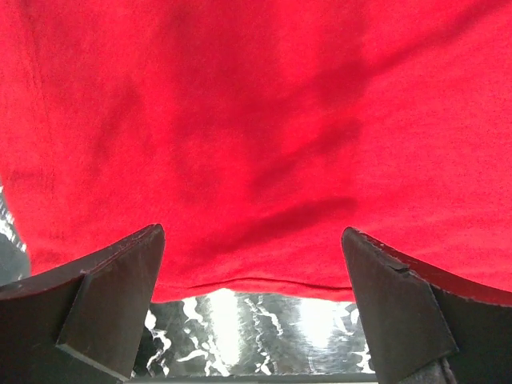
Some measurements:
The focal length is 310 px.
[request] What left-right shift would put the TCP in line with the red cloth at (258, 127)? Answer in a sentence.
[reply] The side offset from the fingertips to the red cloth at (258, 127) works out to 0.1 inches to the right.
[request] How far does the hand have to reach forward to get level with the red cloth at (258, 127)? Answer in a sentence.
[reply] Projected onto the approach axis, the distance from the fingertips to the red cloth at (258, 127) comes to 1.7 inches.
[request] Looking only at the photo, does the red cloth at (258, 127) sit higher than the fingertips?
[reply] Yes.
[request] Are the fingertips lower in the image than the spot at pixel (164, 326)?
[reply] No.
